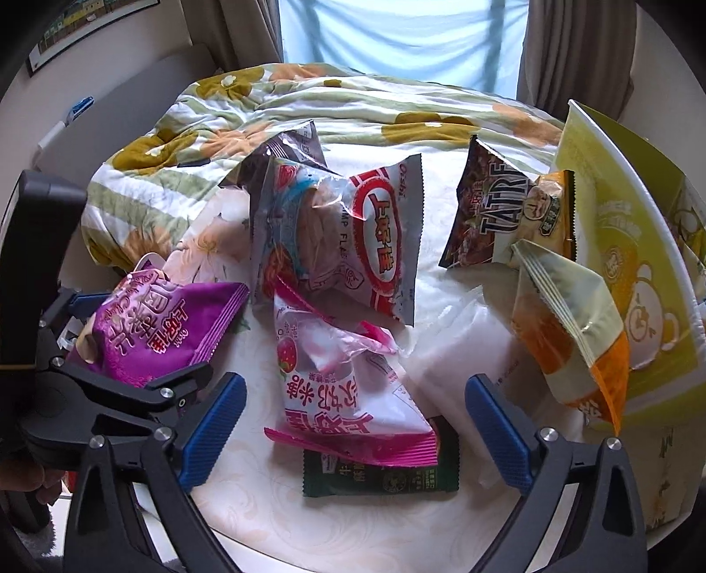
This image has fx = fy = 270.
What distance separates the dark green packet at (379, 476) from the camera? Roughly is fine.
Looks like 14 cm.
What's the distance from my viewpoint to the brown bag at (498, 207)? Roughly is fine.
About 17 cm.
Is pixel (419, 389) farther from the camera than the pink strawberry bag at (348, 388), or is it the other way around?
That would be pixel (419, 389).
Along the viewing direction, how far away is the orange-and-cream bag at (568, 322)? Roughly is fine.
I'd estimate 9 cm.
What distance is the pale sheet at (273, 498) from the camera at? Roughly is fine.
It's 14 cm away.
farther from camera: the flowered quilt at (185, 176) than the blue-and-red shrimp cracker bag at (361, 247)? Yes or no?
yes
